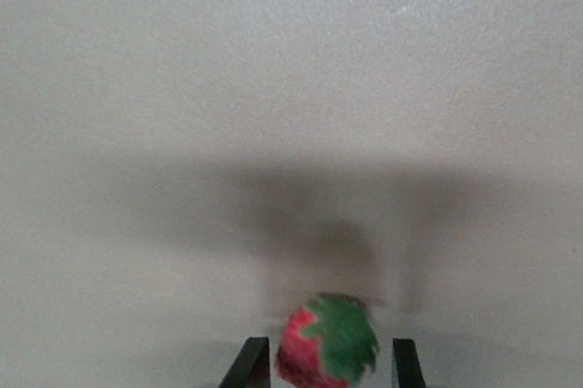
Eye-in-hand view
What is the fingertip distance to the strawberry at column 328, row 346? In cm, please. 3.0
